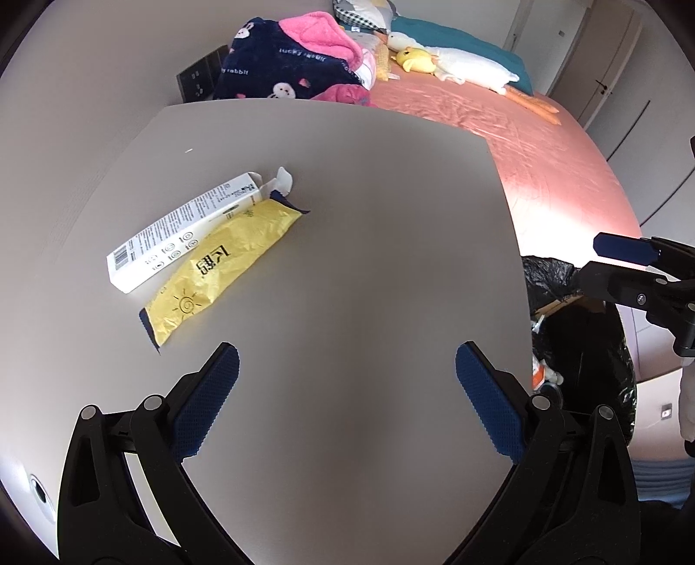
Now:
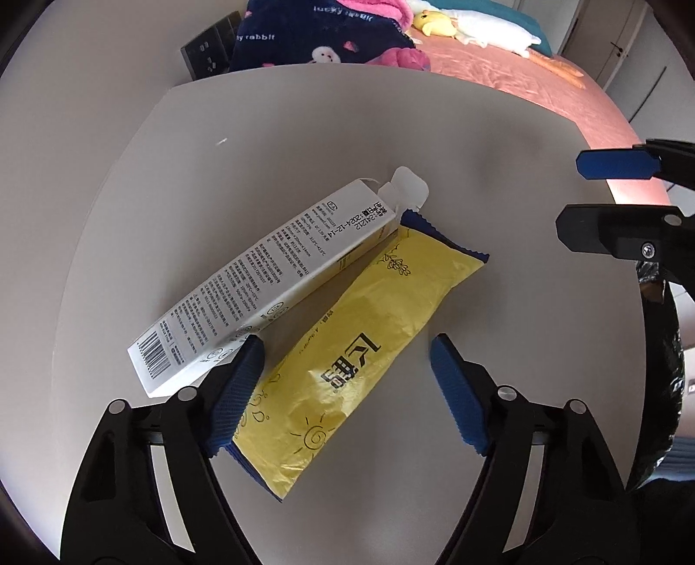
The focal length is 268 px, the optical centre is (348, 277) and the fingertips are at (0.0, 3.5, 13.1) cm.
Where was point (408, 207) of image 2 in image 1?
[276, 188]
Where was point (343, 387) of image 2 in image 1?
[207, 275]
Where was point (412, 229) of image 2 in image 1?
[271, 199]
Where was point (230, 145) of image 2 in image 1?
[200, 155]
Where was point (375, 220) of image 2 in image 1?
[246, 192]
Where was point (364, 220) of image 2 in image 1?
[240, 192]
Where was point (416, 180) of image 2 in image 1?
[286, 175]
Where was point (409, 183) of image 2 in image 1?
[283, 177]
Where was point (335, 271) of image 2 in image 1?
[224, 220]
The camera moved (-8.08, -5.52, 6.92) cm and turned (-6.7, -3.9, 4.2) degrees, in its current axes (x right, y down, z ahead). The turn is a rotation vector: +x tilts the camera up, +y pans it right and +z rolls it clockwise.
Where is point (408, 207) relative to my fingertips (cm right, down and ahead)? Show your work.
Same point in image 1: (276, 188)
Lens distortion: too large to triangulate
Depth by eye ≈ 13.6 cm
Right of the camera ≈ 3.2 cm
Down from the camera ≈ -3.7 cm
Offset = (right, down, depth) - fingertips = (3.2, -3.7, 13.6) - (0.0, 3.5, 13.1) = (3.2, -7.2, 0.5) cm
Is that point where the fingertips would close? no
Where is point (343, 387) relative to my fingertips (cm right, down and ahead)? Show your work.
Same point in image 1: (207, 275)
Lens distortion: large, but it mostly cancels out here
Without the rotation = (207, 275) rotated by (6.7, 3.9, -4.2) degrees = (228, 254)
Shift in y = 254 - 387 = -133 px
Pixels from centre = 254 - 277 = -23 px
Depth = (focal length × move down - pixels from centre × move ahead) / shift = (268 × (-5.52) - (-23) × 6.92) / (-133) = (-1479.36 - (-159.16)) / (-133) = -1320.2 / (-133) = 9.9 cm
Right of the camera ≈ -0.2 cm
Down from the camera ≈ 4.3 cm
Offset = (right, down, depth) - fingertips = (-0.2, 4.3, 9.9) - (0.0, 3.5, 13.1) = (-0.2, 0.8, -3.2) cm
Is that point where the fingertips would close? maybe
